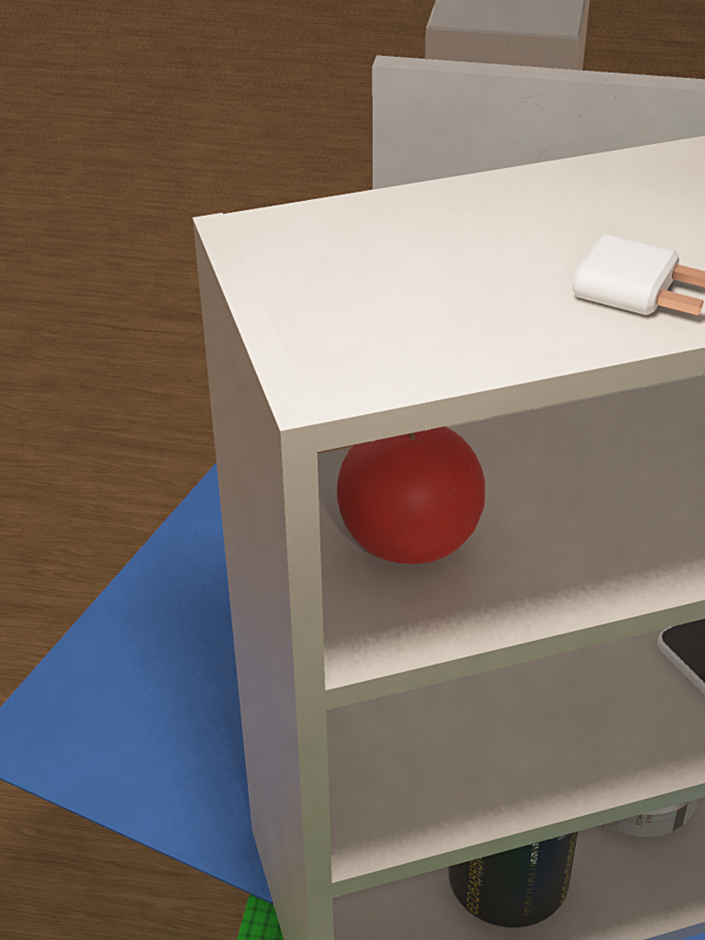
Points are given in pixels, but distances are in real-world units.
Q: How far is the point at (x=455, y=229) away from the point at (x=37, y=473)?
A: ~1691 millimetres
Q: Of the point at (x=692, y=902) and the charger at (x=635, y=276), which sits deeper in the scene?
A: The point at (x=692, y=902)
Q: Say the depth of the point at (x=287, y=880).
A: ~852 millimetres
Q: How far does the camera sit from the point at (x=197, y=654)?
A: ~1136 millimetres
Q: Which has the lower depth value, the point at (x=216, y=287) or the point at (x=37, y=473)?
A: The point at (x=216, y=287)
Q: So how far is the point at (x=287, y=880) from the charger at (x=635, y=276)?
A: ~440 millimetres
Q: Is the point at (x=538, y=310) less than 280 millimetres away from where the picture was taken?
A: Nope
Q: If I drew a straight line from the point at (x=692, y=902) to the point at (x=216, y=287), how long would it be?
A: ~558 millimetres
